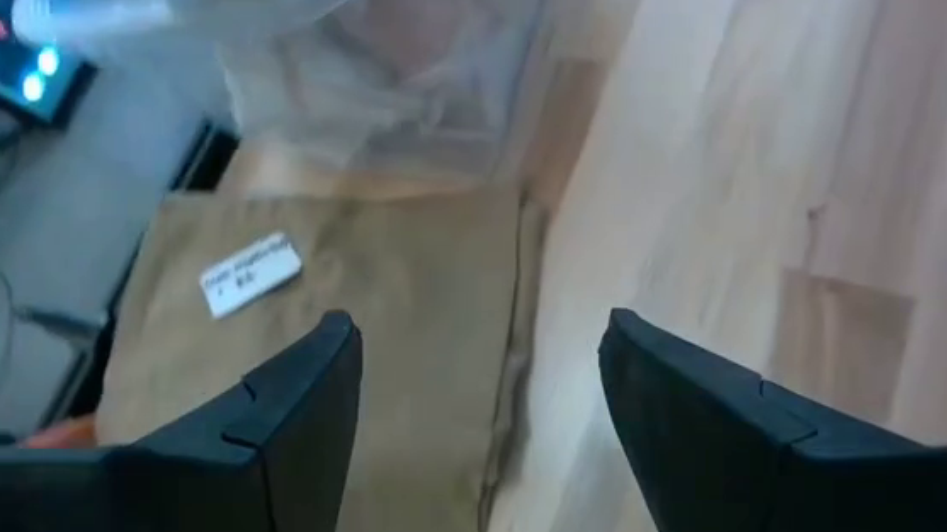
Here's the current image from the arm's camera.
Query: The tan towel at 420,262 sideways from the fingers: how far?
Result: Left: 0.6 inches
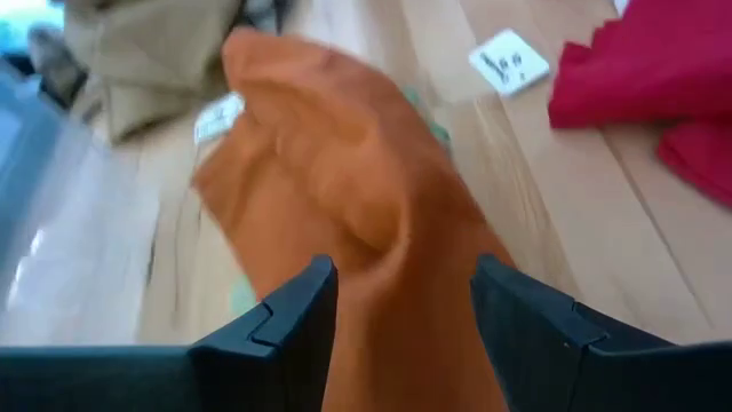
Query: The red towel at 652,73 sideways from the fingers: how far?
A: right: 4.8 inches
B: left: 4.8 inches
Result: A: right: 4.8 inches
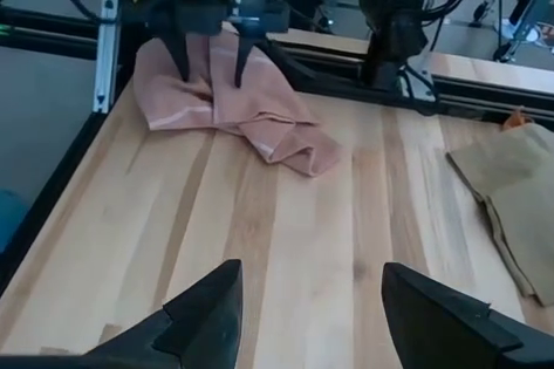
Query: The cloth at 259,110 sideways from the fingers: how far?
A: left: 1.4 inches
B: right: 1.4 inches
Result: A: left: 1.4 inches
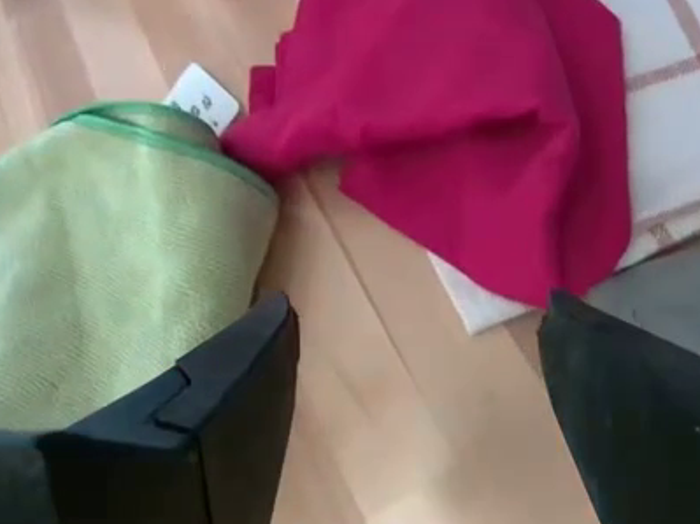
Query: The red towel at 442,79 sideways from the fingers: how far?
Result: Right: 0.7 inches
